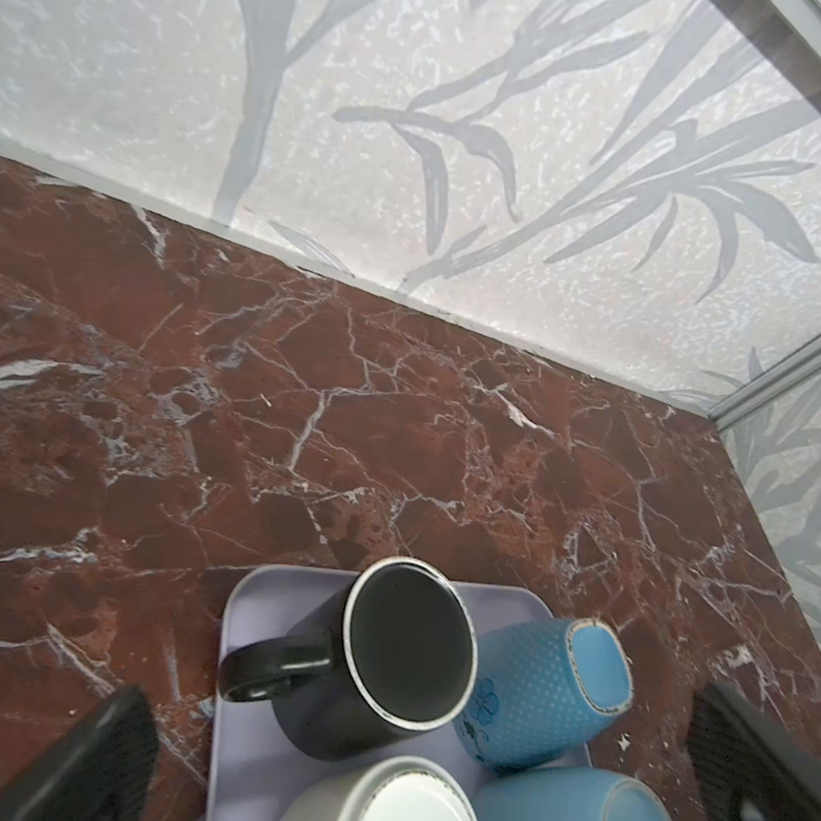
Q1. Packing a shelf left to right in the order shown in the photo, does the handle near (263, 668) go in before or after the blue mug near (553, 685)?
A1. Before

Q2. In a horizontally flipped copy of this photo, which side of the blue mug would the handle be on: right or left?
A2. Right

